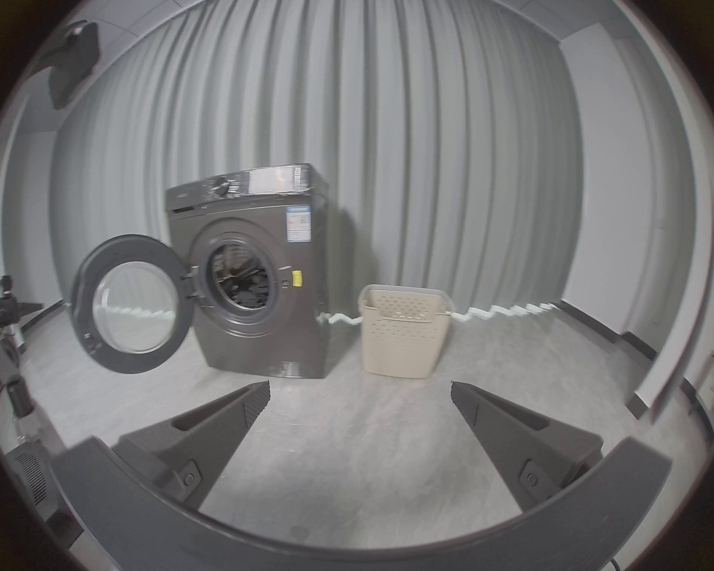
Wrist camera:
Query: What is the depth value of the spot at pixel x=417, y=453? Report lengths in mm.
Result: 496 mm
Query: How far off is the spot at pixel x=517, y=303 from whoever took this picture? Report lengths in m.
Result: 1.361 m
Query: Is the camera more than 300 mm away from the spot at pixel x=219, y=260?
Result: yes
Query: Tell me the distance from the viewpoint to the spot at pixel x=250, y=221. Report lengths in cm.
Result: 55.9 cm
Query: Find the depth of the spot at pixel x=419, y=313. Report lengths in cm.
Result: 94.8 cm
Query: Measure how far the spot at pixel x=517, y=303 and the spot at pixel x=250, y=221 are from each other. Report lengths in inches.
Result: 75.3 in
